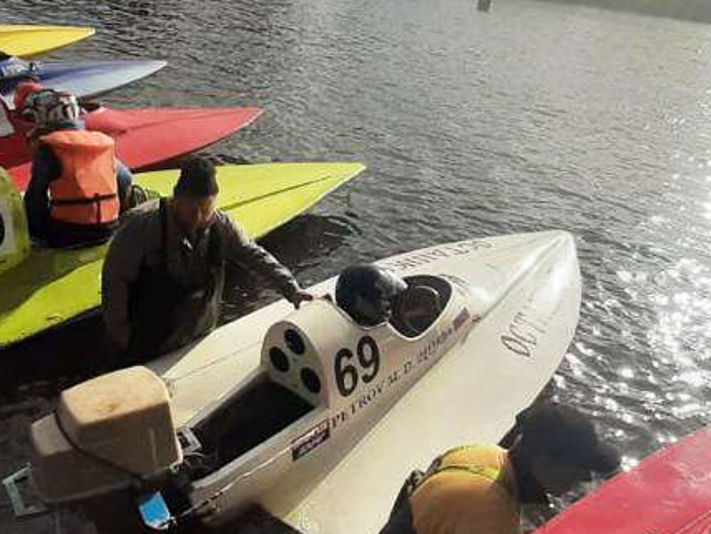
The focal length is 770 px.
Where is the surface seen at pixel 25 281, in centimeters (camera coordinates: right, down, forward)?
(-302, 15, 721)

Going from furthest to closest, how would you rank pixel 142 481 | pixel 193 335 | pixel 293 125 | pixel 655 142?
1. pixel 655 142
2. pixel 293 125
3. pixel 193 335
4. pixel 142 481

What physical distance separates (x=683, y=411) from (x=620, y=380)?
2.49 ft

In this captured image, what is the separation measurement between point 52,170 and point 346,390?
12.0 feet

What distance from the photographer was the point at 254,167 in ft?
36.8

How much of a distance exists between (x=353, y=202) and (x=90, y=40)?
12270 millimetres

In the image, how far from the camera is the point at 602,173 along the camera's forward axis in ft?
55.0

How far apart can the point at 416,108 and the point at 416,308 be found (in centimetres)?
1376

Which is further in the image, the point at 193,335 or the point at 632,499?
the point at 193,335

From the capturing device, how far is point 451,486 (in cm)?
273

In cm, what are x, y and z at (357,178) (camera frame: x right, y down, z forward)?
(7, -157, 1405)

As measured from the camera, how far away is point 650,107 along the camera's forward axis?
2493cm

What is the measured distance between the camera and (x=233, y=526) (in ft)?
18.0

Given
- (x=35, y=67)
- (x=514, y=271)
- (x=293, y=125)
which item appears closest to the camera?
(x=514, y=271)

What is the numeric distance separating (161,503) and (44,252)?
13.3ft

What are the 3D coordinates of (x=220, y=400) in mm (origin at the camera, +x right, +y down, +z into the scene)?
(-912, 911, 5256)

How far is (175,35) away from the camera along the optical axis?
2406cm

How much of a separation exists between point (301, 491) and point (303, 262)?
5321mm

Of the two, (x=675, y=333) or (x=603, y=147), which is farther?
(x=603, y=147)

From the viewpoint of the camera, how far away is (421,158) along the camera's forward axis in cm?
1586

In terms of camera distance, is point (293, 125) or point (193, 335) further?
point (293, 125)

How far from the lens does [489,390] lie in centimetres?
703

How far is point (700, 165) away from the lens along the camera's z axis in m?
18.7
